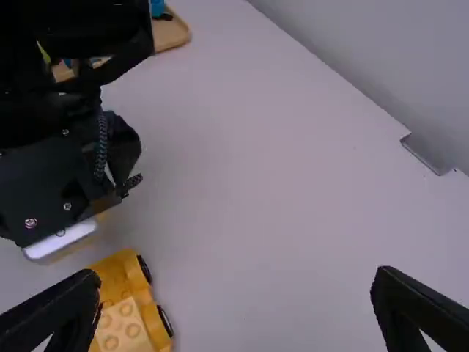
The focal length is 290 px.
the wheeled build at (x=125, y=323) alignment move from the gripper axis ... left 8 cm and down 11 cm
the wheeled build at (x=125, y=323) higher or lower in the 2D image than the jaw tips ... lower
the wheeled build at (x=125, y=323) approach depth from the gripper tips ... 7 cm
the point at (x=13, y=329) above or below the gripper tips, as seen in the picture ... below
